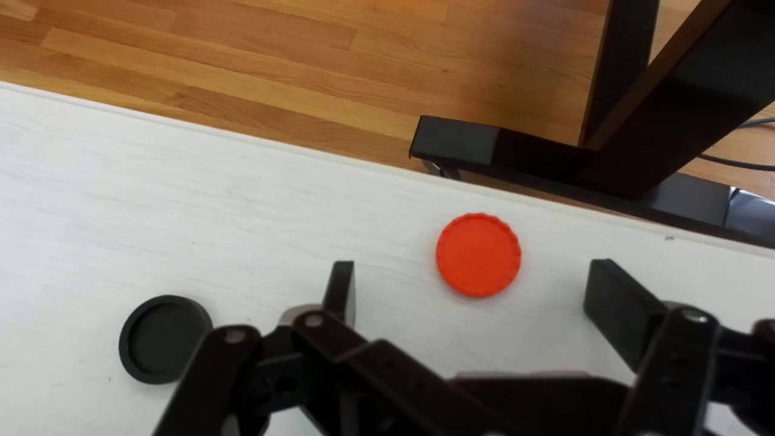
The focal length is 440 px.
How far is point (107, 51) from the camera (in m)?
0.995
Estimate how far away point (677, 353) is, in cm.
9.4
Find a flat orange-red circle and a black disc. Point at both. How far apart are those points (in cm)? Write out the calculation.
Flat orange-red circle: pixel (478, 255), depth: about 16.6 cm
Black disc: pixel (163, 339), depth: about 16.0 cm
Gap in the image plane: about 11.8 cm
Depth gap = 16.6 - 16.0 = 0.6 cm
Total distance = sqrt(gap in the image plane^2 + depth gap^2) = sqrt(11.8^2 + 0.6^2) = 11.8 cm
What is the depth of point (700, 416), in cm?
7.4
